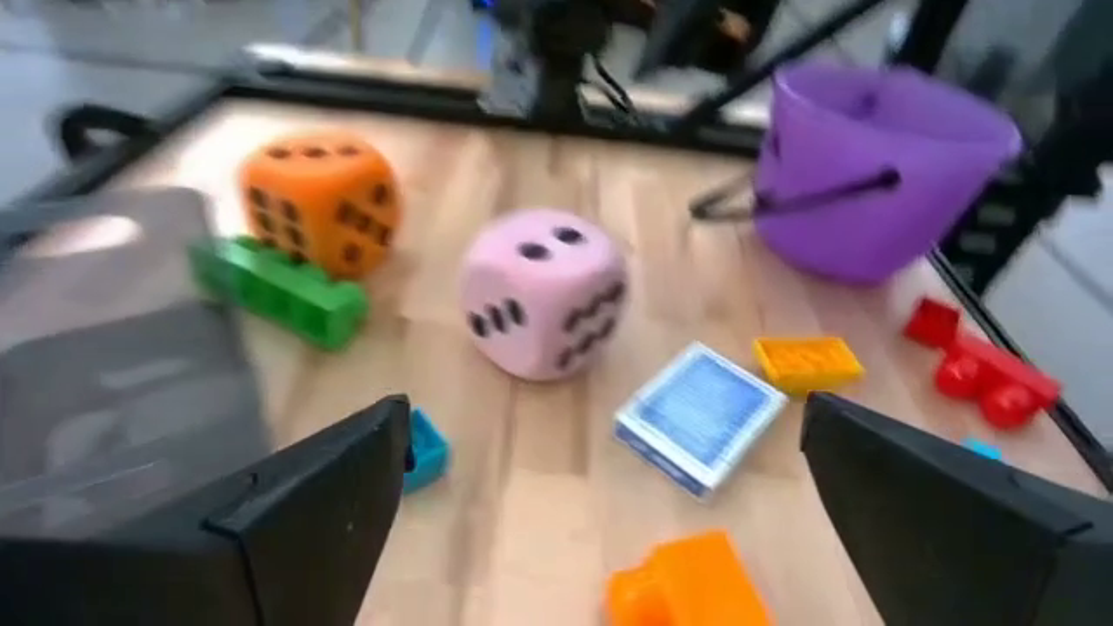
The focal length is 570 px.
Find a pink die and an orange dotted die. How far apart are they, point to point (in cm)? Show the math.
Pink die: pixel (543, 261), depth ~ 31.5 cm
Orange dotted die: pixel (319, 185), depth ~ 35.9 cm
Gap in the image plane ~ 15.5 cm
Depth gap = 35.9 - 31.5 = 4.4 cm
Total distance = sqrt(gap in the image plane**2 + depth gap**2) = sqrt(15.5**2 + 4.4**2) = 16.1 cm
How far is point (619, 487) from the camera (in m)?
0.305
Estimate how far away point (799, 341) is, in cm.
37.5
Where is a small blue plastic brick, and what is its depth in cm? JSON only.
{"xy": [426, 440], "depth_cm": 28.9}
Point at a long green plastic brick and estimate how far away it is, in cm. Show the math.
Location: (246, 272)
Edges: (192, 245), (360, 326)
Apparent size = sqrt((360 - 192)**2 + (326 - 245)**2) = 187 px
Actual size ~ 11.8 cm
Depth = focal length * actual size / apparent size = 570 * 11.8 / 187 = 36.0 cm
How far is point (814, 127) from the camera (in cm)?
39.8
